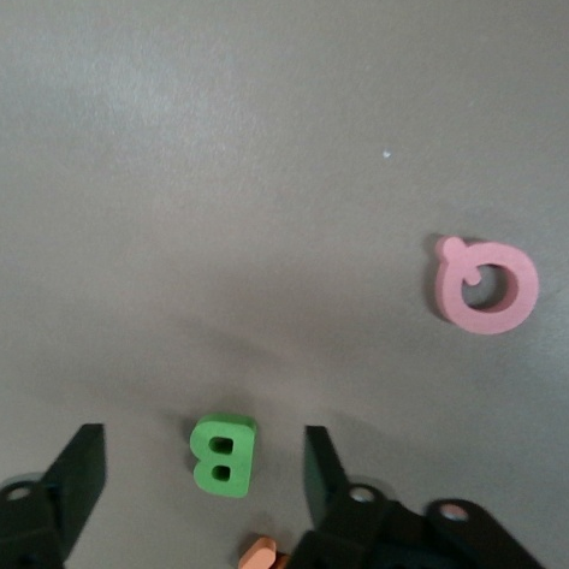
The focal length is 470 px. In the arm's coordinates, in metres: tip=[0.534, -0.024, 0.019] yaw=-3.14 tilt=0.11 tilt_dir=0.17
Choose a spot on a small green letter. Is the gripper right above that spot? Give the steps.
Small green letter: at (221, 437)
Where the gripper would land: (211, 438)
Error right in the picture ≈ 0.003 m
Error up in the picture ≈ -0.002 m
Picture right, in the arm's axes = (cos(yaw), sin(yaw)) = (cos(-3.14), sin(-3.14)) = (-1.000, -0.002)
Picture up, in the arm's axes = (-sin(yaw), cos(yaw)) = (0.002, -1.000)
Move = error right × picture right + error up × picture up = 0.003 × (-1.000, -0.002) + (-0.002) × (0.002, -1.000) = (-0.003, 0.002) m
Target = tip + move = (0.534, -0.024) + (-0.003, 0.002) = (0.531, -0.022) m
Distance to move = √((-0.003)² + 0.002²) = 0.004 m
Lined up (within 0.02 m)? 0.004 < 0.02, so yes
